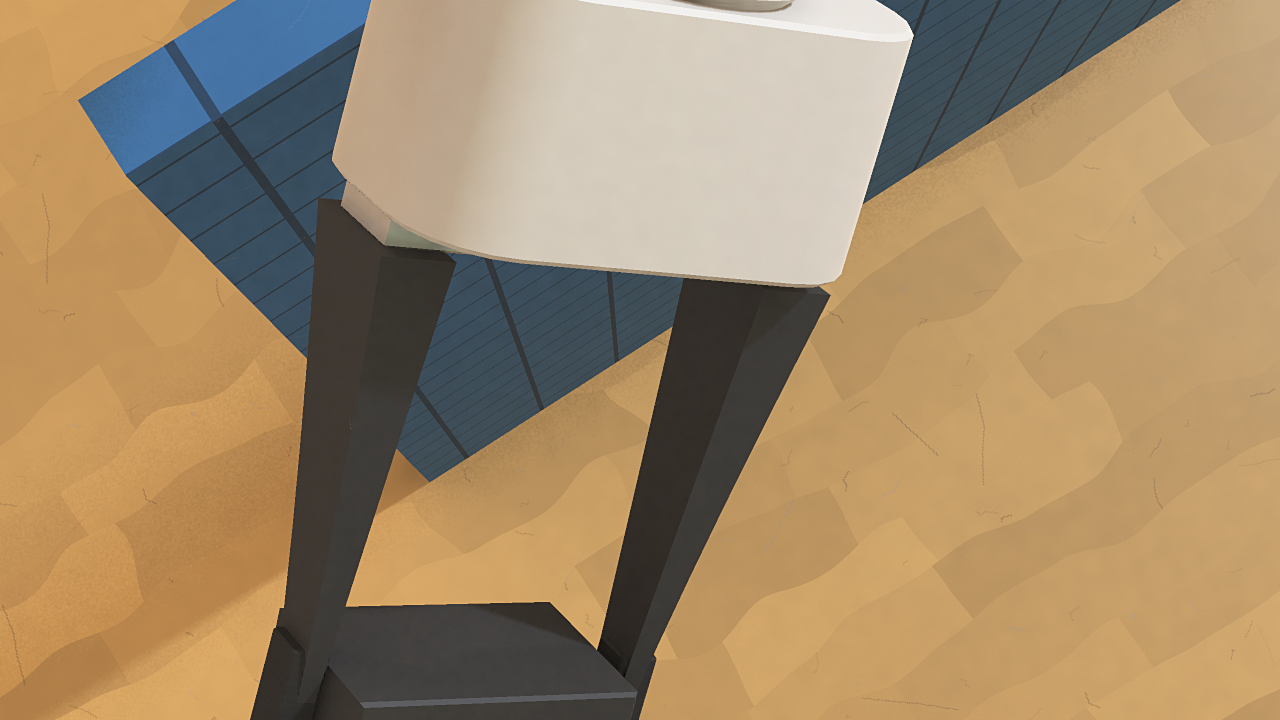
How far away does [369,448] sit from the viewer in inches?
25.88

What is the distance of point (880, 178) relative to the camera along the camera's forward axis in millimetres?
1769

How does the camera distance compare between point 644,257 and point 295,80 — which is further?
point 295,80

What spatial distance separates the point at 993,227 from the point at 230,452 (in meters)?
0.415

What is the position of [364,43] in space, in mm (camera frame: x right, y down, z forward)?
(-51, -59, 651)

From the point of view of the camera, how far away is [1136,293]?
72.26 inches

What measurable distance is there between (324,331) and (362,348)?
17 millimetres

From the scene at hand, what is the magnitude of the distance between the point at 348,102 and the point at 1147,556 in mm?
1219

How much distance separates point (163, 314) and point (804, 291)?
1.182 metres

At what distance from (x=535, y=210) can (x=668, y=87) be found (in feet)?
0.107

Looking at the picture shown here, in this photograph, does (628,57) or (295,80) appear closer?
(628,57)

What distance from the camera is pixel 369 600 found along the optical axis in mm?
1821

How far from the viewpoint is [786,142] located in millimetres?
650

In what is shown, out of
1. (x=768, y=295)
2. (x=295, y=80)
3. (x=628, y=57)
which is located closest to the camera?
(x=628, y=57)

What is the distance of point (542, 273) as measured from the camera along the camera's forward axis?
52.17 inches

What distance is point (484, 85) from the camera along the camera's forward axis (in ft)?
2.039

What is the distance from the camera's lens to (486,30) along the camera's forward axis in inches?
24.37

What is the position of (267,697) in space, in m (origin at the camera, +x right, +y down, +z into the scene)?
(-0.072, 0.066, 0.683)

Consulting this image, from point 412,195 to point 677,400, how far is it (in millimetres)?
96

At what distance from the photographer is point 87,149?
6.049 feet

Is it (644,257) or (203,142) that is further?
(203,142)

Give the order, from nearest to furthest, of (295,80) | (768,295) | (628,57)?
(628,57)
(768,295)
(295,80)

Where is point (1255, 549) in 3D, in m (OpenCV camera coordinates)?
(0.319, 0.098, 1.822)
